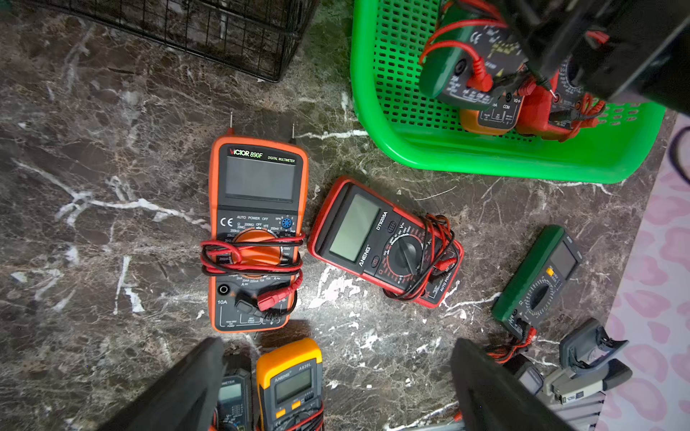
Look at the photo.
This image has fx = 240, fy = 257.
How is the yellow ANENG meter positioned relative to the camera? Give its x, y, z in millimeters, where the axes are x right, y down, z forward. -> -50, 149, 249
